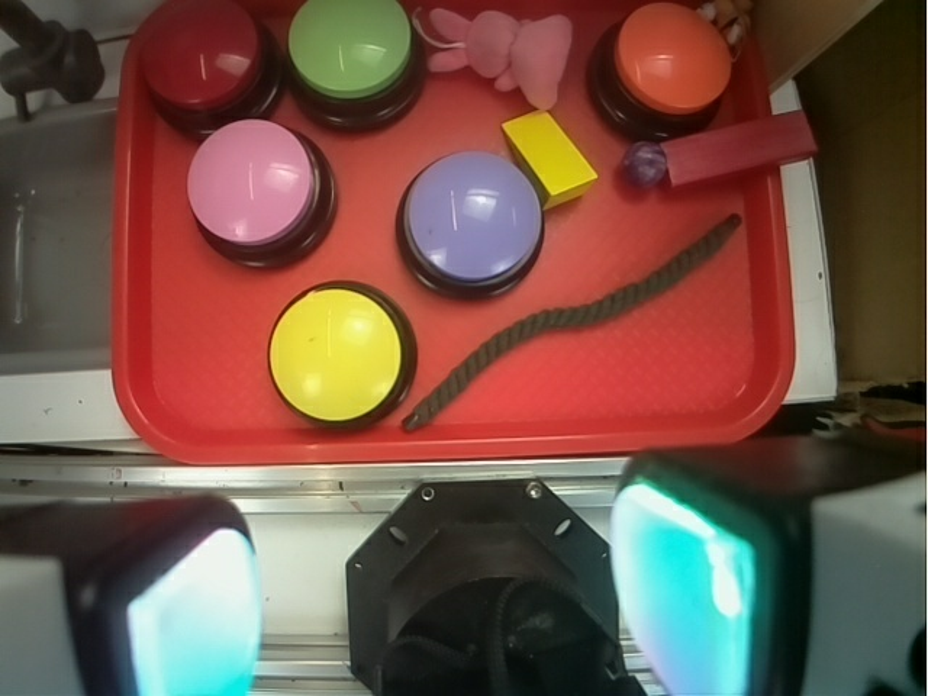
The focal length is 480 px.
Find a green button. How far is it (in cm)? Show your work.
Position in the image: (350, 44)
Edges: (289, 49), (409, 49)
Size in pixels = 409 − 289 = 120 px
Physical size ≈ 6.8 cm
Depth = focal length × physical size ÷ size in pixels = 480 × 6.8 ÷ 120 = 27.2 cm
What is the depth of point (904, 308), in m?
0.26
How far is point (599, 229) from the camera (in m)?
0.29
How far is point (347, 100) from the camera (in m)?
0.27
